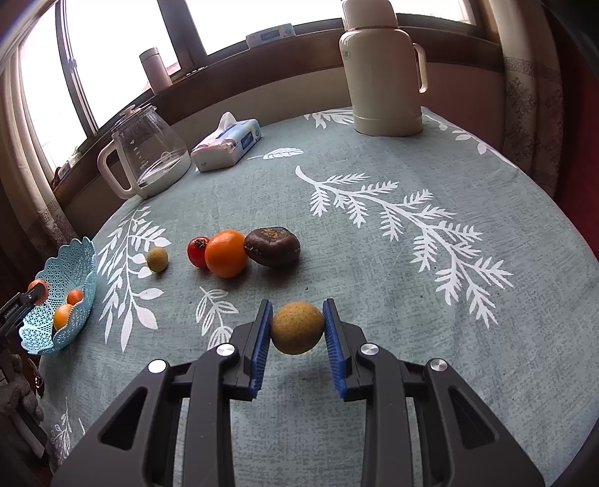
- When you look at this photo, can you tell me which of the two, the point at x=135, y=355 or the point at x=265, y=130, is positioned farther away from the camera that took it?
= point at x=265, y=130
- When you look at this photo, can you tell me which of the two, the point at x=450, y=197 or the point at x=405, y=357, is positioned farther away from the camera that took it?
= point at x=450, y=197
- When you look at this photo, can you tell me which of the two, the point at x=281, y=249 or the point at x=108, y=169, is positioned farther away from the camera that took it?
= point at x=108, y=169
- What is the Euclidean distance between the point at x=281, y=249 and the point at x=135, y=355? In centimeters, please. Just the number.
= 16.7
